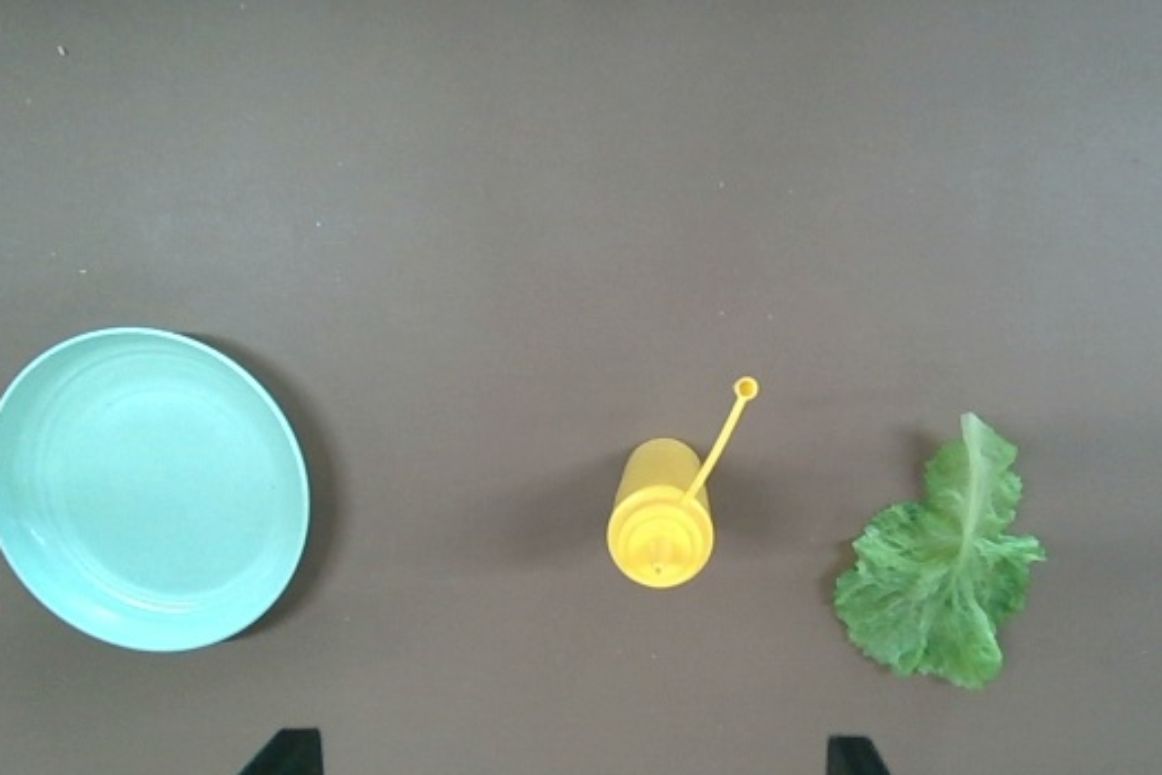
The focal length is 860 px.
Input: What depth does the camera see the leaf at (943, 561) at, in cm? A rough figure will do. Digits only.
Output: 51
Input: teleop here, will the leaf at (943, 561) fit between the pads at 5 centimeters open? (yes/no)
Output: no
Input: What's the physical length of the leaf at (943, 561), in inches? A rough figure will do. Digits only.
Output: 6
